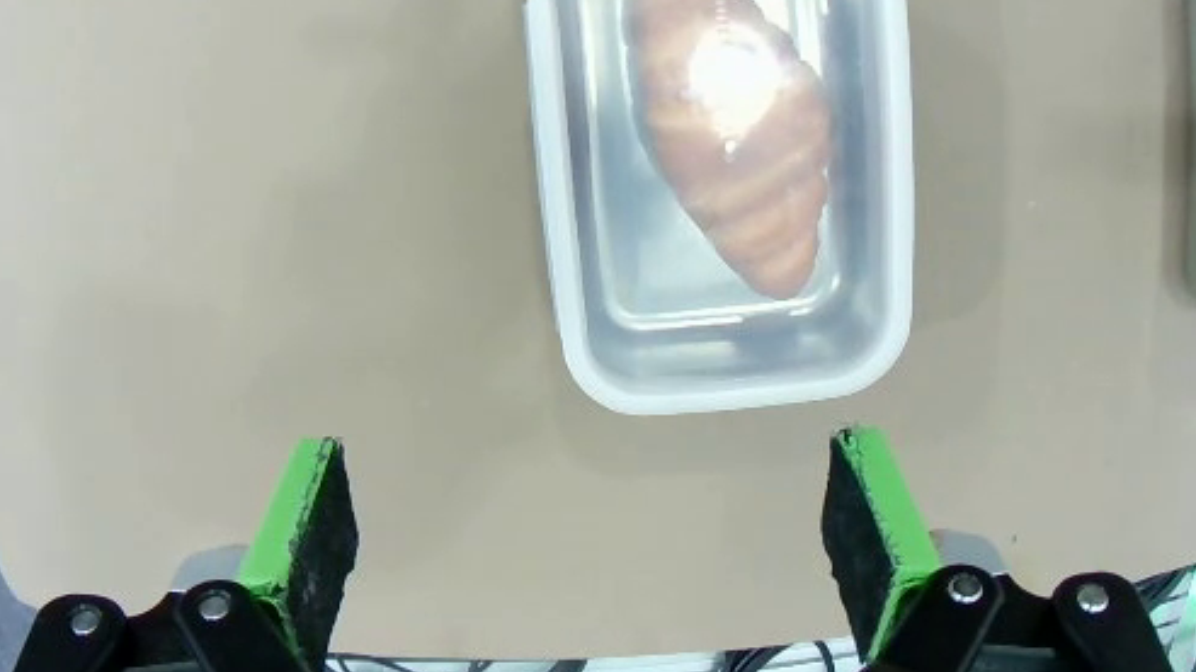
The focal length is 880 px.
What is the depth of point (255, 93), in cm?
37.0
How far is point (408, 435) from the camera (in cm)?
40.4
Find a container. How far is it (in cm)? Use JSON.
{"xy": [665, 333], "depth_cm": 38.6}
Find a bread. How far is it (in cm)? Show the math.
Pixel: (736, 115)
Endpoints: (648, 147), (820, 94)
Span in pixels = sqrt((820 - 648)^2 + (147 - 94)^2) = 180 px
Actual span: about 6.9 cm
Distance = focal length * actual span / span in pixels = 880 * 6.9 / 180 = 33.7 cm
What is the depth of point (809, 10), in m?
0.349
